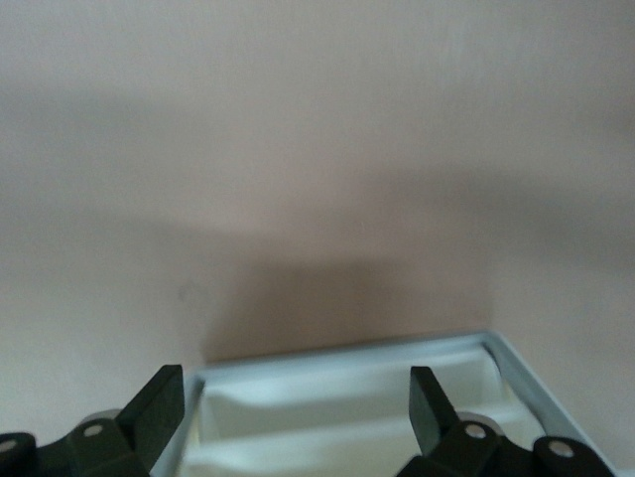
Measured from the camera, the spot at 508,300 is 34.0 cm away.
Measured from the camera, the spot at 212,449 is 27.3 cm away.
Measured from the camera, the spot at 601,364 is 37.3 cm away.
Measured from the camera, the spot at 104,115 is 26.7 cm away.
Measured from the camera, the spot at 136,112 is 26.6 cm away.
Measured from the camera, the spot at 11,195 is 28.6 cm away.
